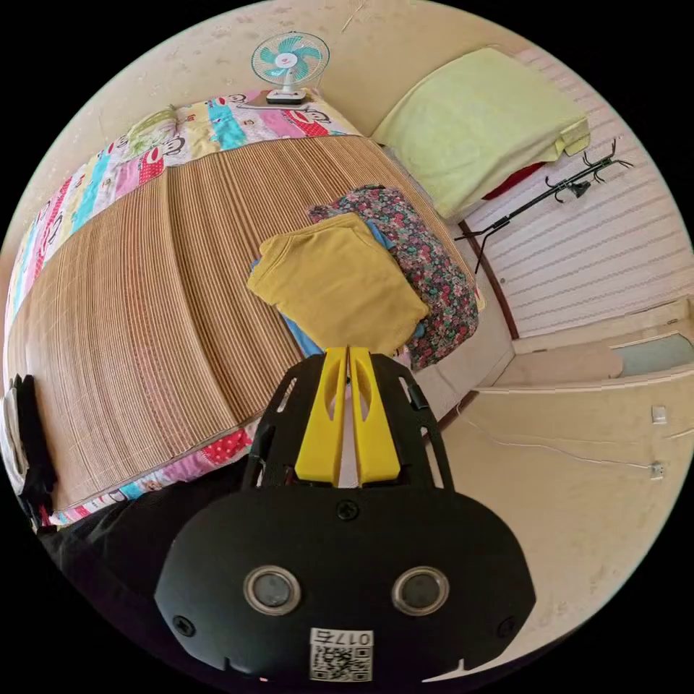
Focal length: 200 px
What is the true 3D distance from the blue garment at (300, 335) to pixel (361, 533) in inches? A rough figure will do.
9 in

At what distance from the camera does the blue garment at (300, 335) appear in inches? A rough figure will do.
10 in

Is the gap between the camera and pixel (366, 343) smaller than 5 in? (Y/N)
N

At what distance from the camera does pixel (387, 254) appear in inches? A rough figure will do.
10 in

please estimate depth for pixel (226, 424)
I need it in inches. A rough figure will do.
10 in

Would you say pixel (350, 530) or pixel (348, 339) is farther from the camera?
pixel (348, 339)

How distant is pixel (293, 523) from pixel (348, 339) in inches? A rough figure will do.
9 in

